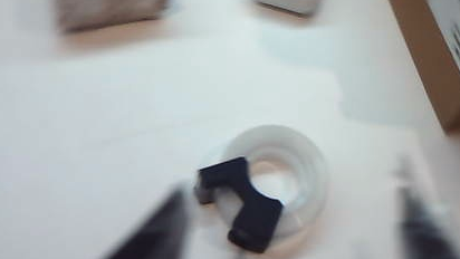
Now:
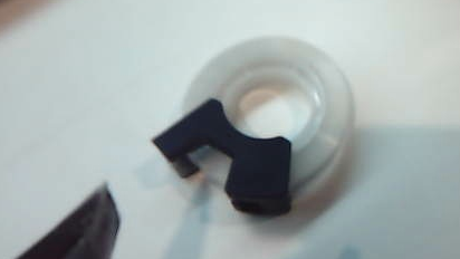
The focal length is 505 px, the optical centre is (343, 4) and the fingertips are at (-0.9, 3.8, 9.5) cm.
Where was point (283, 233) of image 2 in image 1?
out of view
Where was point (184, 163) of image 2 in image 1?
[209, 194]
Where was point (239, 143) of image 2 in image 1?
[250, 194]
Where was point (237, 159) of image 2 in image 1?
[246, 204]
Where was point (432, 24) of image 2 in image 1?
[397, 162]
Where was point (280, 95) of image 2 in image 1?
[279, 171]
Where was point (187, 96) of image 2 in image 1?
[226, 148]
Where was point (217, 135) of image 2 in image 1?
[238, 183]
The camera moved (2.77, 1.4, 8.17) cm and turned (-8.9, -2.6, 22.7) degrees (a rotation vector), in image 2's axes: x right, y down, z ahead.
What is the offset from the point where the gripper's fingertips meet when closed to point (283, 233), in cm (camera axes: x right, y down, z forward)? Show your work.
In image 1: out of view, so can't triangulate
Depth by eye ≈ 14.2 cm
Right of the camera = (x - centre x) * depth / focal length = (283 - 343) * 14.2 / 505 = -1.7 cm
Down from the camera = (y - centre y) * depth / focal length = (233 - 4) * 14.2 / 505 = 6.4 cm
Offset = (right, down, depth) - fingertips = (-1.7, 6.4, 14.2) - (-0.9, 3.8, 9.5) = (-0.8, 2.6, 4.7) cm
Would the fingertips close on that exact spot? no
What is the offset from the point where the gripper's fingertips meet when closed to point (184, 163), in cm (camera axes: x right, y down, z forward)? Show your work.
In image 1: (209, 194)
Lens distortion: small
Without the rotation = (209, 194) rotated by (8.9, 2.6, -22.7) degrees = (303, 139)
Parallax in x = 303 - 184 = 119 px
Pixels from centre = 303 - 343 = -40 px
Depth = (focal length * move right - pixels from centre * move ahead) / parallax = (505 * 2.77 - (-40) * 8.17) / 119 = (1398.85 - (-326.8)) / 119 = 1725.65 / 119 = 14.5 cm
Right of the camera = (x - centre x) * depth / focal length = (184 - 343) * 14.5 / 505 = -4.6 cm
Down from the camera = (y - centre y) * depth / focal length = (163 - 4) * 14.5 / 505 = 4.6 cm
Offset = (right, down, depth) - fingertips = (-4.6, 4.6, 14.5) - (-0.9, 3.8, 9.5) = (-3.7, 0.8, 5.0) cm
Would the fingertips close on that exact spot? no
